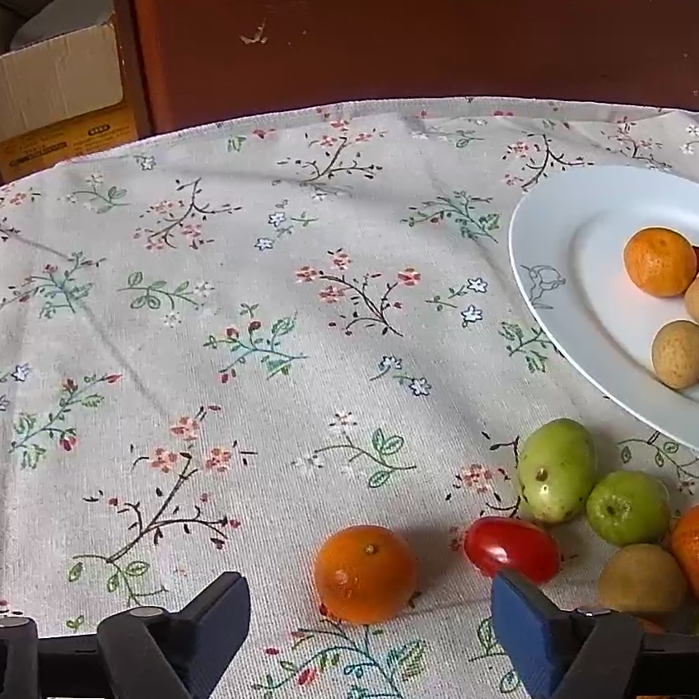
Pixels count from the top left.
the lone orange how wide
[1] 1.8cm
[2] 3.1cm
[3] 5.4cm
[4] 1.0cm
2
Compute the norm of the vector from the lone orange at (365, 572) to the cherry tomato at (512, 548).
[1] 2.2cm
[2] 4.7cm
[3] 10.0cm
2
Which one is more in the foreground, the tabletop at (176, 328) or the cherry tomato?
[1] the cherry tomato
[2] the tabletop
1
